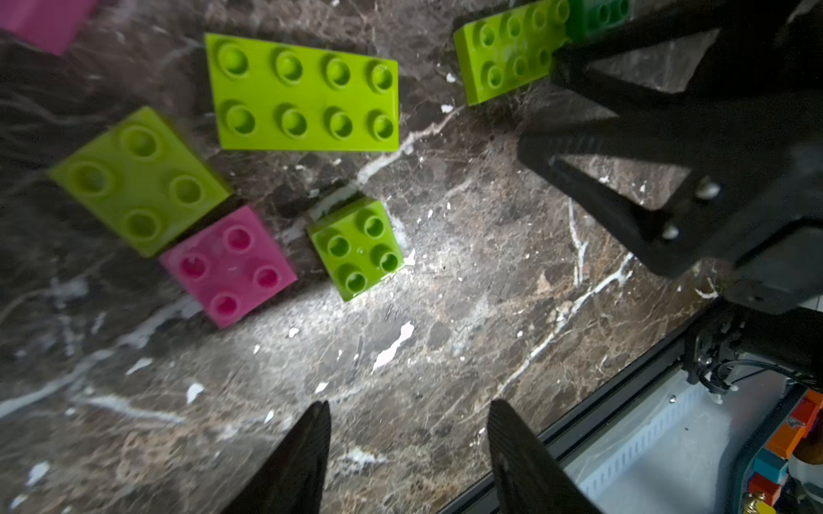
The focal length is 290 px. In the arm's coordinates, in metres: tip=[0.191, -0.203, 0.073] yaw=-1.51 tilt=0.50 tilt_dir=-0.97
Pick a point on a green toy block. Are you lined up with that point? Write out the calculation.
Green toy block: at (295, 97)
Where the gripper would land: (354, 328)
Gap right in the picture: about -0.022 m
Gap up in the picture: about 0.098 m
Picture right, in the arm's axes = (cos(yaw), sin(yaw)) = (cos(-1.51), sin(-1.51)) = (0.061, -0.998)
Picture up, in the arm's axes = (-sin(yaw), cos(yaw)) = (0.998, 0.061)
Move = gap right * picture right + gap up * picture up = -0.022 * (0.061, -0.998) + 0.098 * (0.998, 0.061) = (0.096, 0.028) m
New position = tip + move = (0.191, -0.203) + (0.096, 0.028) = (0.287, -0.175) m
Length of the move = sqrt(0.096^2 + 0.028^2) = 0.100 m
Lined up (within 0.02 m)? 0.100 >= 0.02, so no
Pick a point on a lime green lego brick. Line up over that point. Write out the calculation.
Lime green lego brick: at (507, 45)
Where the gripper would land: (354, 328)
Gap right in the picture: about 0.077 m
Gap up in the picture: about 0.129 m
Picture right, in the arm's axes = (cos(yaw), sin(yaw)) = (cos(-1.51), sin(-1.51)) = (0.061, -0.998)
Picture up, in the arm's axes = (-sin(yaw), cos(yaw)) = (0.998, 0.061)
Move = gap right * picture right + gap up * picture up = 0.077 * (0.061, -0.998) + 0.129 * (0.998, 0.061) = (0.133, -0.069) m
New position = tip + move = (0.191, -0.203) + (0.133, -0.069) = (0.324, -0.272) m
Length of the move = sqrt(0.133^2 + (-0.069)^2) = 0.150 m
Lined up to begin with (within 0.02 m)? 0.150 >= 0.02, so no
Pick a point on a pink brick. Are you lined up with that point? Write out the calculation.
Pink brick: at (229, 264)
Where the gripper would land: (354, 328)
Gap right in the picture: about -0.048 m
Gap up in the picture: about 0.044 m
Picture right, in the arm's axes = (cos(yaw), sin(yaw)) = (cos(-1.51), sin(-1.51)) = (0.061, -0.998)
Picture up, in the arm's axes = (-sin(yaw), cos(yaw)) = (0.998, 0.061)
Move = gap right * picture right + gap up * picture up = -0.048 * (0.061, -0.998) + 0.044 * (0.998, 0.061) = (0.041, 0.051) m
New position = tip + move = (0.191, -0.203) + (0.041, 0.051) = (0.232, -0.152) m
Length of the move = sqrt(0.041^2 + 0.051^2) = 0.065 m
Lined up (within 0.02 m)? 0.065 >= 0.02, so no
